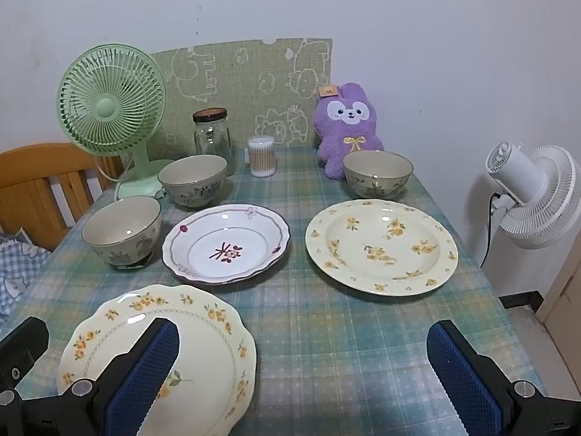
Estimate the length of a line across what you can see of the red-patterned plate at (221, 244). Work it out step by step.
Real size ≈ 17.4 cm
Edge pixels: (163, 259), (288, 228)
Size in pixels = √((288 − 163)² + (259 − 228)²) = 129 px
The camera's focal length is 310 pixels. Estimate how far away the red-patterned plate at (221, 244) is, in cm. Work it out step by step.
Depth = focal length × real size ÷ size in pixels = 310 × 17.4 ÷ 129 = 41.8 cm
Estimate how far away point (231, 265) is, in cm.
40.3
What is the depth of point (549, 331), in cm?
103.5
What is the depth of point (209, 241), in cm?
44.7
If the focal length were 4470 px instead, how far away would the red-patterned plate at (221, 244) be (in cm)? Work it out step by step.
Depth = focal length × real size ÷ size in pixels = 4470 × 17.4 ÷ 129 = 602.9 cm
